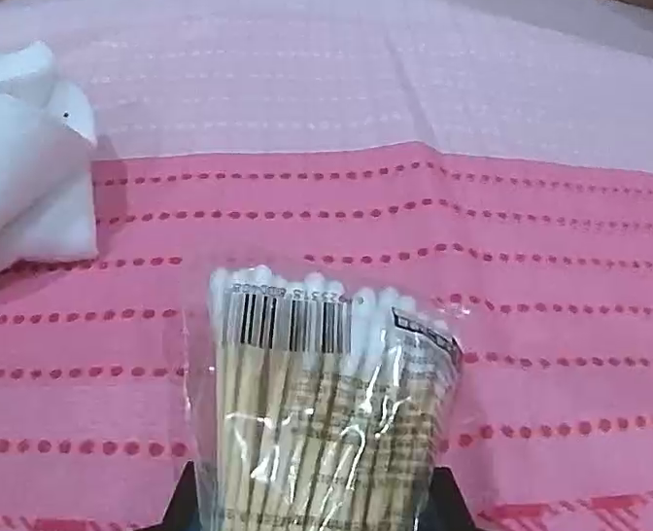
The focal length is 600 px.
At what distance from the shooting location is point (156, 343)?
0.481 feet

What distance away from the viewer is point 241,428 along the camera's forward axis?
0.344 ft

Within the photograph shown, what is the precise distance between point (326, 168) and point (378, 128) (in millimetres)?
34

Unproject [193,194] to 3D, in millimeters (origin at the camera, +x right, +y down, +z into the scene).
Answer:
(-42, -23, 189)

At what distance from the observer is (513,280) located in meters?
0.168

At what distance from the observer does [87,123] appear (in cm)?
17.2

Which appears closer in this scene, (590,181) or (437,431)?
(437,431)

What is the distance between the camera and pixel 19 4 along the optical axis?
32.3cm

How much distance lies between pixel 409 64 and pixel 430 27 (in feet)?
0.169

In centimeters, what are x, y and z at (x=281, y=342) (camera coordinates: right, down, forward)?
(-0.9, 1.5, 11.4)

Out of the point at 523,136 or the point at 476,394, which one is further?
the point at 523,136

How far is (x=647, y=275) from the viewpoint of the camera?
175 mm

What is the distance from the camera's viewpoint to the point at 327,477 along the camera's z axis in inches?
3.95

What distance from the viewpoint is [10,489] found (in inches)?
4.52

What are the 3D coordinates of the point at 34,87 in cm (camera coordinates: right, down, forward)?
(-8.8, -5.6, 16.2)

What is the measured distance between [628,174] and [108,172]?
19.5cm

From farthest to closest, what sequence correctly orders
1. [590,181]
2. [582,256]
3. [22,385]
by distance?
[590,181] → [582,256] → [22,385]

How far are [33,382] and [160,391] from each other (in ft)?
0.112

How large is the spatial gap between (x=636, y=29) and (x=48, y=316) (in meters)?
0.380

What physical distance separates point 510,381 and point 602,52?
0.812 feet

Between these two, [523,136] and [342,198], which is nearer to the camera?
[342,198]

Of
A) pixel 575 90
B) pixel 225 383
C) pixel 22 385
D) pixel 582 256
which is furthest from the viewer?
pixel 575 90

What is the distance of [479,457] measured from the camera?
0.127 m
